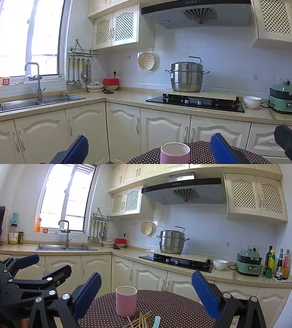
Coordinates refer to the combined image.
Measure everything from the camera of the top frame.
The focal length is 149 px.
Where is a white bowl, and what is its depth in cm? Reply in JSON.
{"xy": [252, 102], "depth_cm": 83.5}
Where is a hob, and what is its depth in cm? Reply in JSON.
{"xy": [195, 101], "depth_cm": 101.9}
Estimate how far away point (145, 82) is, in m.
1.736
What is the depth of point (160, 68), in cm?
161.1
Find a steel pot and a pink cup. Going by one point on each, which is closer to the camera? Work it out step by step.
Steel pot: pixel (186, 77), depth ~ 111.4 cm
Pink cup: pixel (174, 163), depth ~ 34.0 cm
Depths: 34.0 < 111.4
Closer: pink cup
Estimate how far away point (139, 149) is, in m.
1.184
